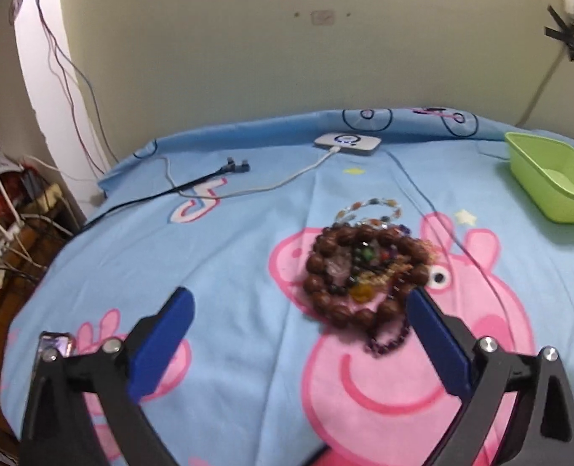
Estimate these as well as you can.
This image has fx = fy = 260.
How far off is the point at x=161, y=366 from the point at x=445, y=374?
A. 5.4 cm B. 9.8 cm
B
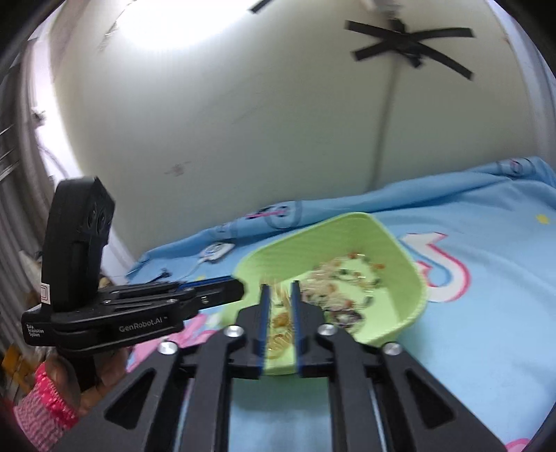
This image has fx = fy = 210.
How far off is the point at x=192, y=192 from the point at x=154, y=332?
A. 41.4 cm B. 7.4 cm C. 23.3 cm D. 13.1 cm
A
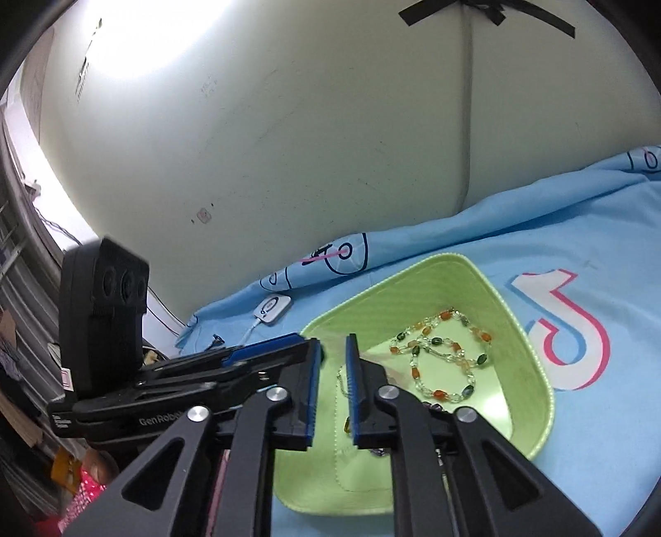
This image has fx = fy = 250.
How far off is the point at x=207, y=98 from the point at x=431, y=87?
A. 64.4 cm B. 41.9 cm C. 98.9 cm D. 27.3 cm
D
